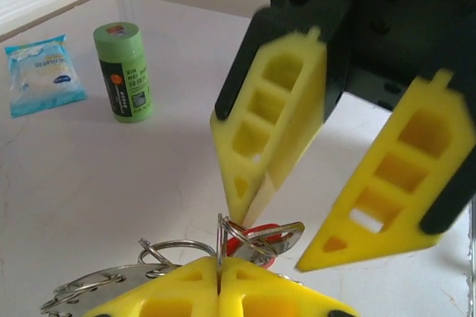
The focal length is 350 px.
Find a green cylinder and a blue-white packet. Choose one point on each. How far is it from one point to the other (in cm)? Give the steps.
Green cylinder: pixel (121, 53), depth ≈ 35.9 cm
Blue-white packet: pixel (44, 81), depth ≈ 46.9 cm
Offset across the image ≈ 13.5 cm
Depth offset = 46.9 − 35.9 = 11.0 cm
Total distance = √(offset across the image² + depth offset²) = √(13.5² + 11.0²) = 17.4 cm
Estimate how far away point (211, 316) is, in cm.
6.4
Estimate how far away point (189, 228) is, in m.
0.31
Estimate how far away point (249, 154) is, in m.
0.11
